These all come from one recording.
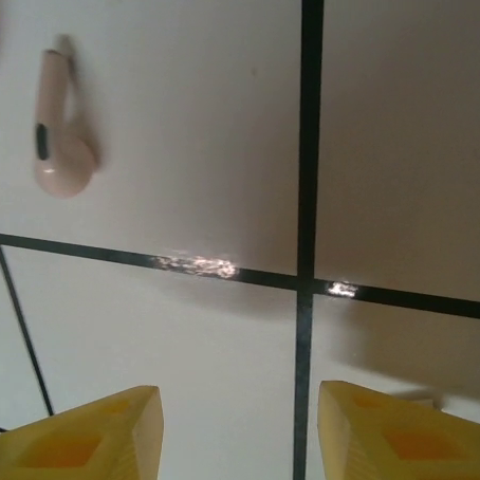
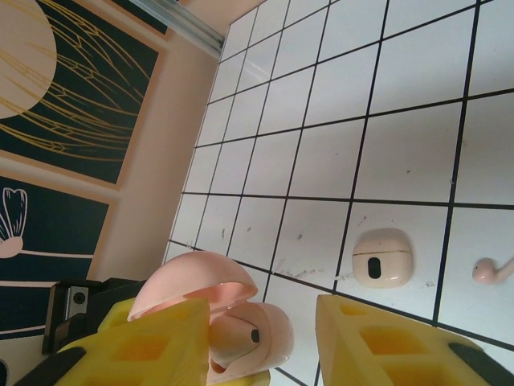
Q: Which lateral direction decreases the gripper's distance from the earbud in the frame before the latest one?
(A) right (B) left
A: B
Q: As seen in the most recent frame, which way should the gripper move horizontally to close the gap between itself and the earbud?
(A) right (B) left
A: A
